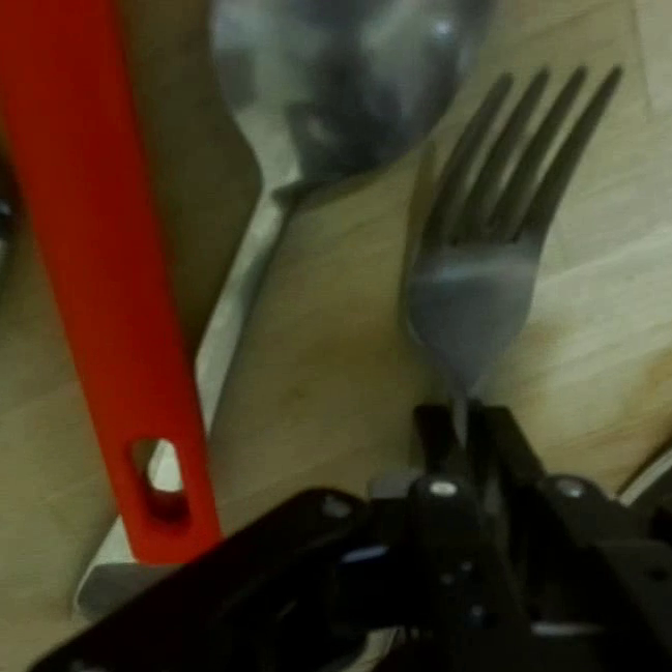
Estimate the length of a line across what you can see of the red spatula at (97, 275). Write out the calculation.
Actual size ≈ 2.0 cm
Edge pixels: (52, 288), (166, 256)
Size in the image = √((166 − 52)² + (288 − 256)²) = 118 px
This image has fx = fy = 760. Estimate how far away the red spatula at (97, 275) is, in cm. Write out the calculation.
Depth = focal length × actual size / size in the image = 760 × 2.0 / 118 = 12.9 cm
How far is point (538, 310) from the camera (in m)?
0.16
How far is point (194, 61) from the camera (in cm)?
12.1
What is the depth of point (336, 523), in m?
0.12
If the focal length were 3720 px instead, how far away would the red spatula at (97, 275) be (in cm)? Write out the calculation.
Depth = focal length × actual size / size in the image = 3720 × 2.0 / 118 = 63.1 cm
